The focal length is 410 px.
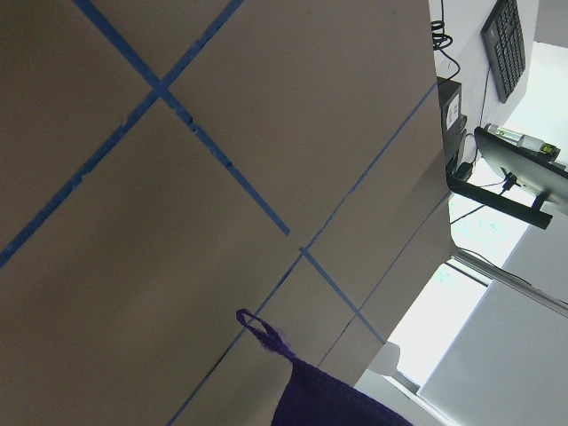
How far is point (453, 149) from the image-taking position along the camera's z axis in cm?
109.1

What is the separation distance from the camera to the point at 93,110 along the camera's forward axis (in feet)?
1.102

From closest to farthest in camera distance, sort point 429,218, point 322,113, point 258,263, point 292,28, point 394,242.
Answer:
point 292,28, point 322,113, point 258,263, point 394,242, point 429,218

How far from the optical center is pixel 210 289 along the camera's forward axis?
0.556 metres

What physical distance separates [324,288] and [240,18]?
553 millimetres

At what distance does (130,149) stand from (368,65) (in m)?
0.362

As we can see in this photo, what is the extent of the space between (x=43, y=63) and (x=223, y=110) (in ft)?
0.573

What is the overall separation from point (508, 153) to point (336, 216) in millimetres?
481

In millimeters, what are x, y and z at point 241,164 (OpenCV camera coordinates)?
(-50, -60, 489)

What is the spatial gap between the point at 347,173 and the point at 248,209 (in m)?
0.212

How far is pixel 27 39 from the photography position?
0.281 m

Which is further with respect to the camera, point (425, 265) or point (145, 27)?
point (425, 265)

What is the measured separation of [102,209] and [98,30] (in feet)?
0.506

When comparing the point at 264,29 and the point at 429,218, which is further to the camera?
the point at 429,218

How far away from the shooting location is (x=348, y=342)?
3.521ft

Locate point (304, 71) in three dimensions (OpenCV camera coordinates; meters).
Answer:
(0.024, -0.172, 0.494)

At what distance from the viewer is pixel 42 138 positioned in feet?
1.039

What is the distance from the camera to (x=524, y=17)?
1205 millimetres

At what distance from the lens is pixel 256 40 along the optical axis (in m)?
0.421

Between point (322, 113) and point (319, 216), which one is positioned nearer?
point (322, 113)

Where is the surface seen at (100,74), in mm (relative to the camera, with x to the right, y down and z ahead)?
(-146, -112, 327)

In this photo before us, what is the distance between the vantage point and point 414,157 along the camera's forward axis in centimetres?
84.1

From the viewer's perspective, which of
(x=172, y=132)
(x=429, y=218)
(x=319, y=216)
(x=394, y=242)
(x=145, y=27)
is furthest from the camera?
(x=429, y=218)
